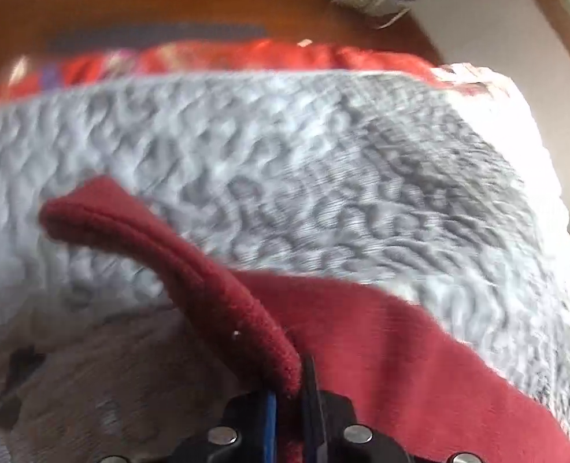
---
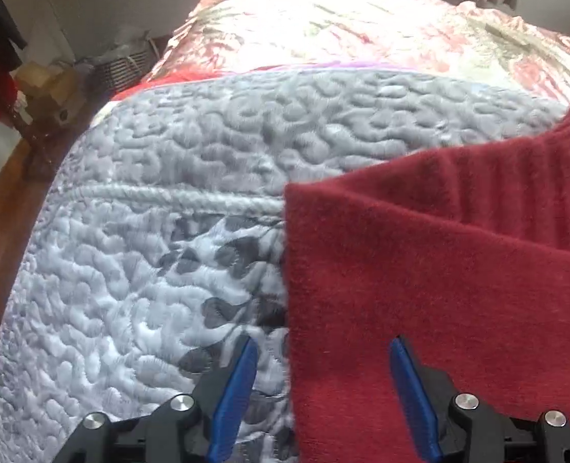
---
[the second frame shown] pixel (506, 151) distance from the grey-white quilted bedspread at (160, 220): 246 mm
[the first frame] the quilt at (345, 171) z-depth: 286 mm
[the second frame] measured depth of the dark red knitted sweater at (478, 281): 150 mm
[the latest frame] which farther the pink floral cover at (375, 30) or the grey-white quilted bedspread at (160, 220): the pink floral cover
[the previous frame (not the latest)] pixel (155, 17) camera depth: 1022 mm
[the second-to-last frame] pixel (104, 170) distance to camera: 198 mm
